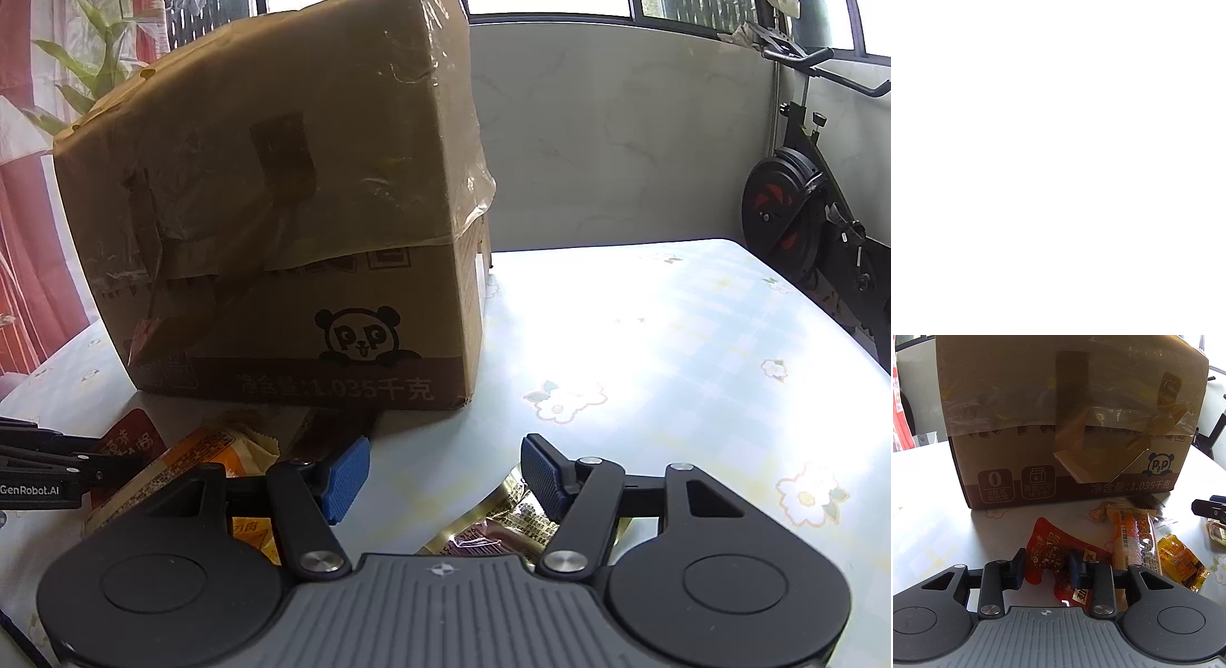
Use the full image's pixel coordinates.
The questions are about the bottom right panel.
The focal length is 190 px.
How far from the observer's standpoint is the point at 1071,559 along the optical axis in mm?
124

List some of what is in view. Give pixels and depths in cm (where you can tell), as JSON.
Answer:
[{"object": "red snack packet", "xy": [1051, 547], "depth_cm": 14.5}, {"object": "small tan packet", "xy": [1220, 535]}, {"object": "orange long packet", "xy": [1135, 539], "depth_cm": 15.8}, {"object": "cardboard box", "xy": [1068, 419], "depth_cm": 16.2}, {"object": "yellow packet", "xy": [1178, 560], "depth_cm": 16.2}]

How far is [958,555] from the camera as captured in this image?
165mm

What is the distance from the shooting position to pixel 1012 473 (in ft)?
0.628

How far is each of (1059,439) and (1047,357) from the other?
7.7 cm

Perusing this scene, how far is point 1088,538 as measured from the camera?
19.4 centimetres

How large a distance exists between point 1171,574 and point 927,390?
5.094 ft

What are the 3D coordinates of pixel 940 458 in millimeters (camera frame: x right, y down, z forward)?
(-232, -87, 320)

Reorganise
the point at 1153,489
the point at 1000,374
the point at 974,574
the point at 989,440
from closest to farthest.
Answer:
the point at 974,574 < the point at 1000,374 < the point at 989,440 < the point at 1153,489

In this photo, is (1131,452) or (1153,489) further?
(1153,489)

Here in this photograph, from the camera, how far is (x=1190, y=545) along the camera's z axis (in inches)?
7.48

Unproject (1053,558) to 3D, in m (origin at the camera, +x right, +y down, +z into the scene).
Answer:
(-0.004, 0.043, 0.141)

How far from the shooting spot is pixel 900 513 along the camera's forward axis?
199 mm

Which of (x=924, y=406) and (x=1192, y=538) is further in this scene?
(x=924, y=406)

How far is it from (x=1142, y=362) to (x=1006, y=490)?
0.645 ft

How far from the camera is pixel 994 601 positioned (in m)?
0.064

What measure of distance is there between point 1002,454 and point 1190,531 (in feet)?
0.802

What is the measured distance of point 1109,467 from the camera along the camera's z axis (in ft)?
0.512
